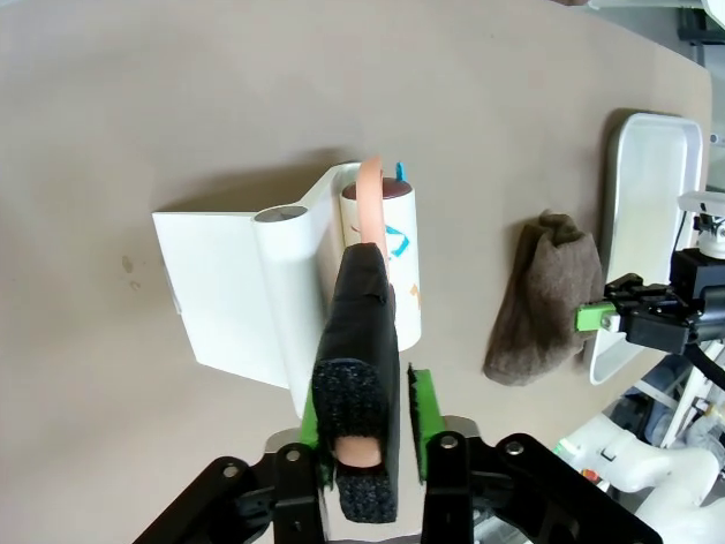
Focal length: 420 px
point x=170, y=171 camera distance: 21.6 cm
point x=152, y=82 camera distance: 19.5 cm
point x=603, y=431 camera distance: 74.6 cm
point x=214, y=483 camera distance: 8.9 cm
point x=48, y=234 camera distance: 19.1 cm
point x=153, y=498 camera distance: 27.5 cm
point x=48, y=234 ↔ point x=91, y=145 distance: 5.6 cm
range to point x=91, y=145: 18.9 cm
